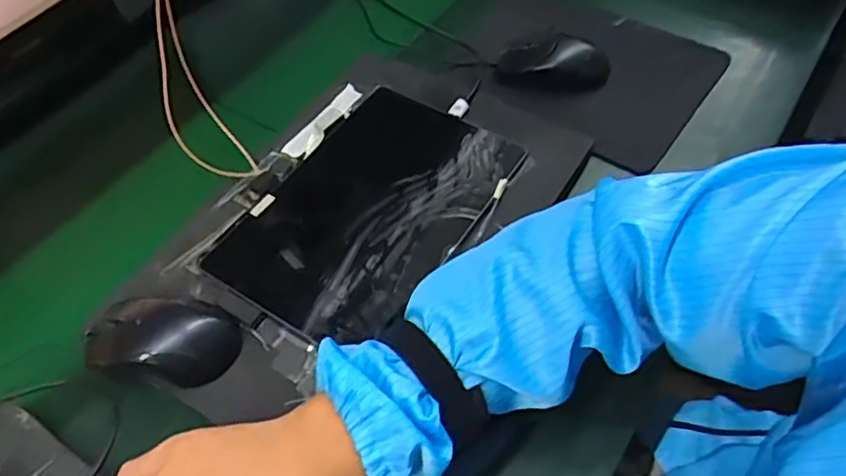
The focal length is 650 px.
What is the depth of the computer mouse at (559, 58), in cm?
68.5
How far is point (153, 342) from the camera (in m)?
0.463
